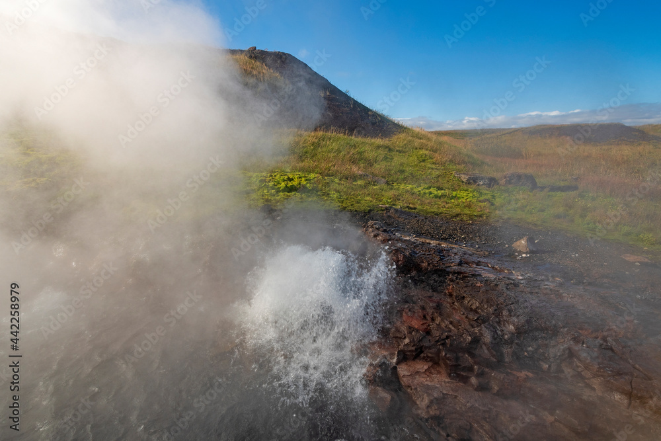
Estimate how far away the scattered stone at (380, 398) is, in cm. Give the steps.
Endpoints: (380, 387), (381, 410)
Actual span: about 25.0 cm
Apparent span = sqrt((381 - 380)^2 + (410 - 387)^2) = 23 px
Focal length: about 290 px
Depth = focal length * actual span / apparent span = 290 * 25.0 / 23 = 315.2 cm
